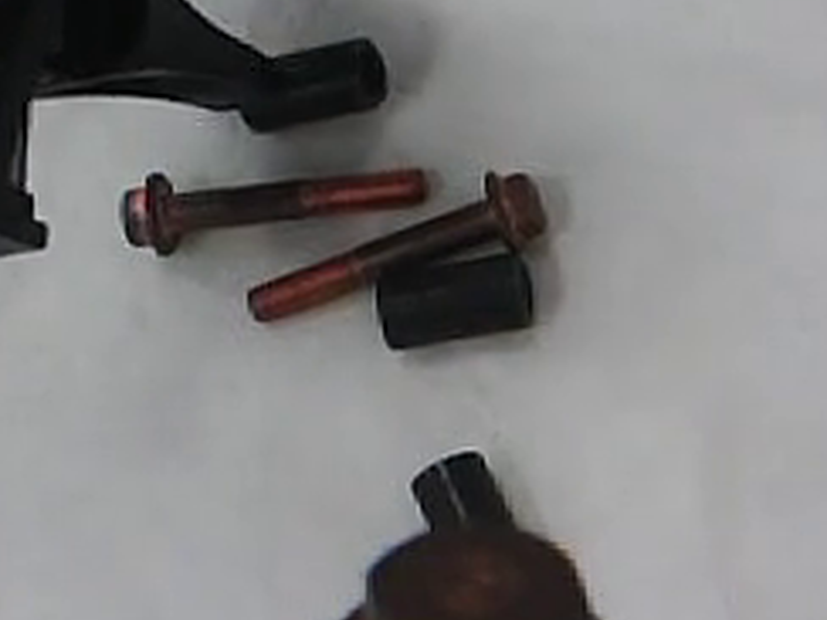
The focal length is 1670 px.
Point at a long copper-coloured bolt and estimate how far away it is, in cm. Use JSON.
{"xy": [513, 215], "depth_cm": 37.1}
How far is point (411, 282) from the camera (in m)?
0.376
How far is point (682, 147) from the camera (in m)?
0.380
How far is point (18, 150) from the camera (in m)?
0.301
